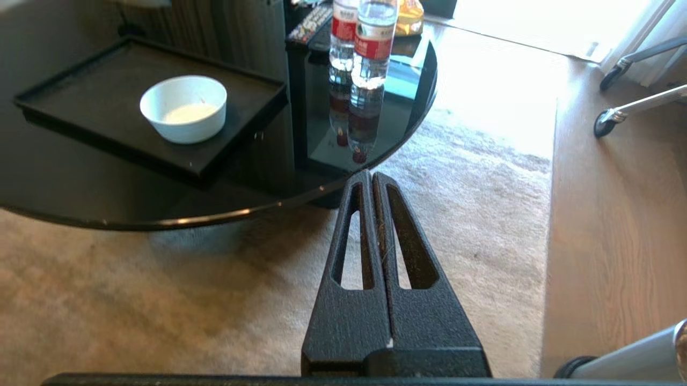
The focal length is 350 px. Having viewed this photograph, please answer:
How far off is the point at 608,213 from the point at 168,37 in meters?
1.27

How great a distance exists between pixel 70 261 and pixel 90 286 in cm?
9.9

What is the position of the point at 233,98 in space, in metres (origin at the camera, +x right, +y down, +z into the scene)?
(-0.185, -0.163, 0.576)

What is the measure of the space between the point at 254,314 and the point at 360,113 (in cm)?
50.6

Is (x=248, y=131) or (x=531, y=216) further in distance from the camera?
(x=531, y=216)

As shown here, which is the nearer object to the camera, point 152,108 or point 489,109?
point 152,108

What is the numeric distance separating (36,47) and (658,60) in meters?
2.04

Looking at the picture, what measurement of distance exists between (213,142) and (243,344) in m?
0.46

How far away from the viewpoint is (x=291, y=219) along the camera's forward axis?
95.4 cm

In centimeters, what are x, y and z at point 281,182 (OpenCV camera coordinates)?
(-8.6, -1.9, 47.4)

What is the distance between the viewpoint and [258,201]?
17.68 inches

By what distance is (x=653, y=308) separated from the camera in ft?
2.83

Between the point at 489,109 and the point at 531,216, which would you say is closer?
the point at 531,216

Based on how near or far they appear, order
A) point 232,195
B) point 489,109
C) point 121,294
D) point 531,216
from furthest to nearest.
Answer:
point 489,109 > point 531,216 > point 121,294 > point 232,195

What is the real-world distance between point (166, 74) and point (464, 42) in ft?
4.77

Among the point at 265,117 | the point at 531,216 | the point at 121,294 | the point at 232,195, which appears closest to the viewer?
the point at 232,195

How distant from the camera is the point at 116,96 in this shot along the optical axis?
22.30 inches

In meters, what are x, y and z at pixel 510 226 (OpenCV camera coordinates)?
(0.472, 0.086, 0.978)

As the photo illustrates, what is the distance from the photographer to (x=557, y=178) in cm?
111.5

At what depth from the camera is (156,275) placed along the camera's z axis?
82.7 cm

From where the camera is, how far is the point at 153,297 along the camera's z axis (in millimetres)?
795

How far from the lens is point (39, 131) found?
50.8 centimetres

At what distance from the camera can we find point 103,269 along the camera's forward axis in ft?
2.73
